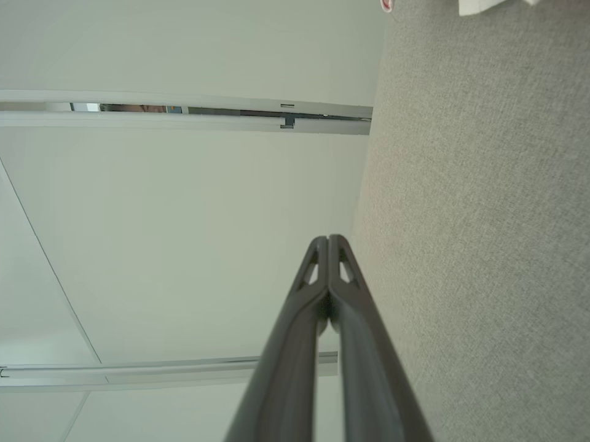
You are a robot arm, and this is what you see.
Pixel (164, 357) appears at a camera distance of 123.2 centimetres.
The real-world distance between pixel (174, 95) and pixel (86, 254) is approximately 56.7 centimetres.
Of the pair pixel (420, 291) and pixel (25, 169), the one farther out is pixel (25, 169).
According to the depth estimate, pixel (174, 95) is 78.3 centimetres from the camera.
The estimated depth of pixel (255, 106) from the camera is 79.8 centimetres.
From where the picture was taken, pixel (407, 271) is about 29.8 centimetres away.
